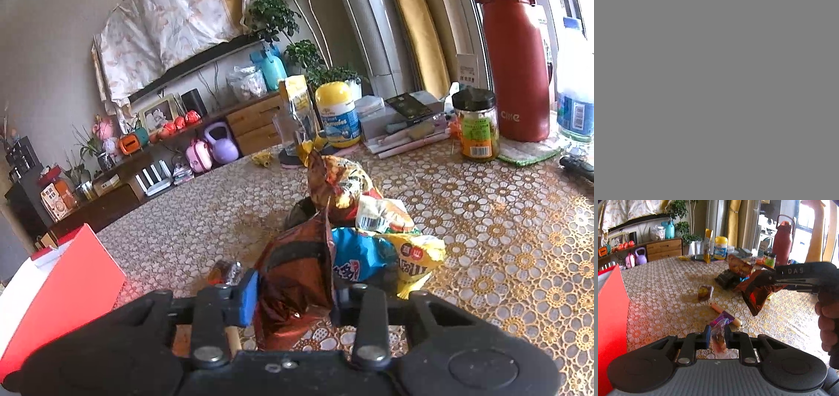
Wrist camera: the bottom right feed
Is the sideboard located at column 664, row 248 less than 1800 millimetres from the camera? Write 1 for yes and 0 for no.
1
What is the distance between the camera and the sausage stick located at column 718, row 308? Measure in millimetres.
229
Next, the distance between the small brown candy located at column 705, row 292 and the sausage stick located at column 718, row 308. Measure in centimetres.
5.1
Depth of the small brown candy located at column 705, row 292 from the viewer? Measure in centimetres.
25.0
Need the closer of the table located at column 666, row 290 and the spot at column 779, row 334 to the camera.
spot at column 779, row 334
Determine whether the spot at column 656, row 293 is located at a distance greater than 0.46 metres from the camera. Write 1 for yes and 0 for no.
0
